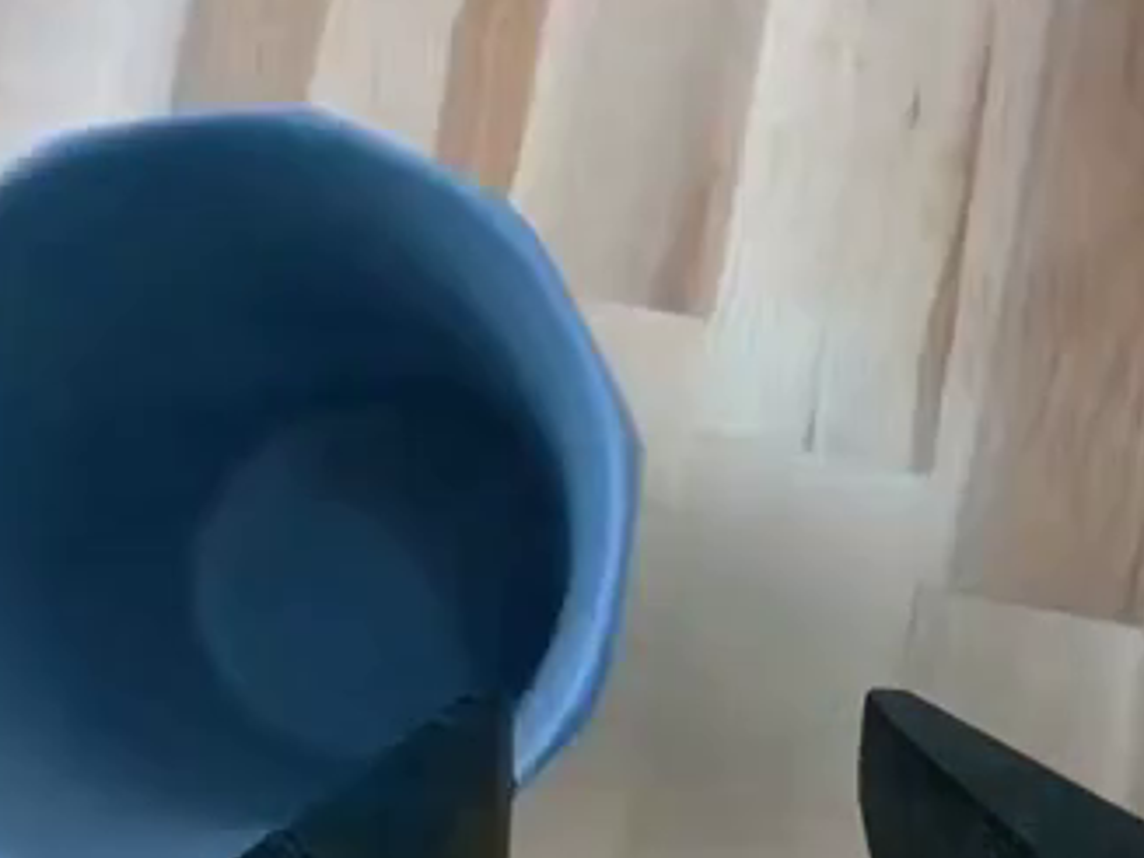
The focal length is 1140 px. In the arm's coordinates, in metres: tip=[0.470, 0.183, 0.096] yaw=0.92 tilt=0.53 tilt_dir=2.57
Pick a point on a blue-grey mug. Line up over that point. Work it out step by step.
Blue-grey mug: pixel (208, 537)
Spot straight below the gripper: (681, 746)
Offset right in the picture ~ -0.083 m
Offset up in the picture ~ 0.036 m
Picture right, in the arm's axes = (cos(yaw), sin(yaw)) = (cos(0.92), sin(0.92)) = (0.606, 0.796)
Picture up, in the arm's axes = (-sin(yaw), cos(yaw)) = (-0.796, 0.606)
Move = offset right * picture right + offset up * picture up = -0.083 * (0.606, 0.796) + 0.036 * (-0.796, 0.606) = (-0.079, -0.044) m
Goal = tip + move = (0.470, 0.183) + (-0.079, -0.044) = (0.391, 0.139) m
Distance to move = sqrt((-0.079)**2 + (-0.044)**2) = 0.090 m
Lined up before the move (within 0.02 m)? 0.090 >= 0.02, so no
